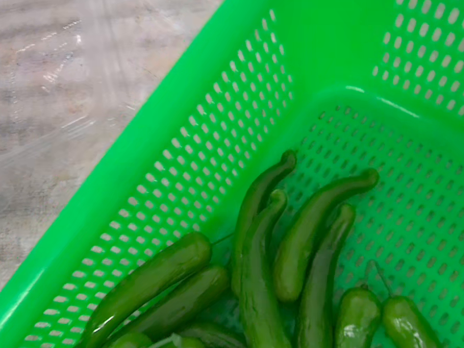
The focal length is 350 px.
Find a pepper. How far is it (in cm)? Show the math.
Pixel: (295, 250)
Edges: (275, 288), (352, 177)
Size in the image = √((352 - 275)² + (288 - 177)²) = 135 px
Physical size ≈ 8.2 cm
Depth = focal length × physical size / size in the image = 350 × 8.2 / 135 = 21.3 cm
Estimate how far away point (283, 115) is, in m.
0.249
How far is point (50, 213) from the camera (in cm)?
29.4
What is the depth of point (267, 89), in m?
0.225
